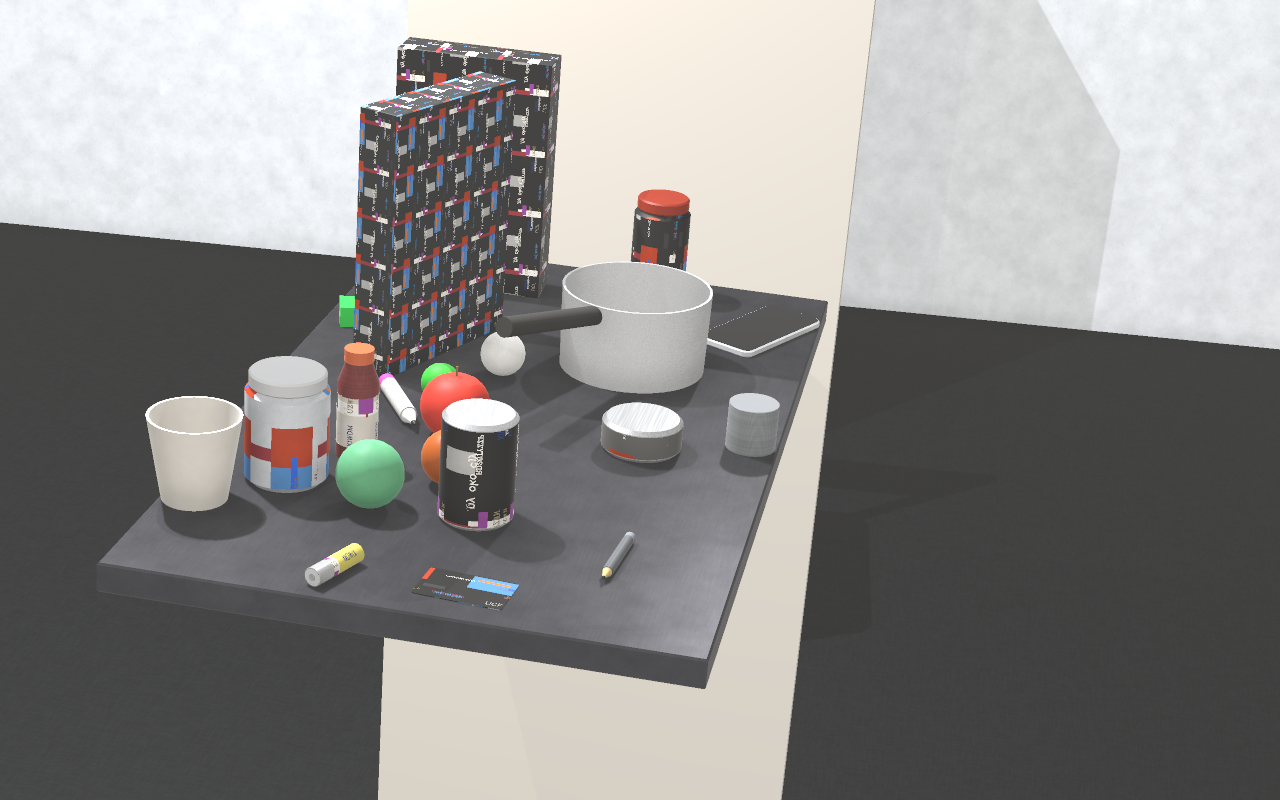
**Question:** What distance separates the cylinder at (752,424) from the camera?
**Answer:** 239 centimeters

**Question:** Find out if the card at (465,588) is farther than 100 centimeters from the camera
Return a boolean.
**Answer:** True

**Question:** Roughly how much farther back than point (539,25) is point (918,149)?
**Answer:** 255 centimeters

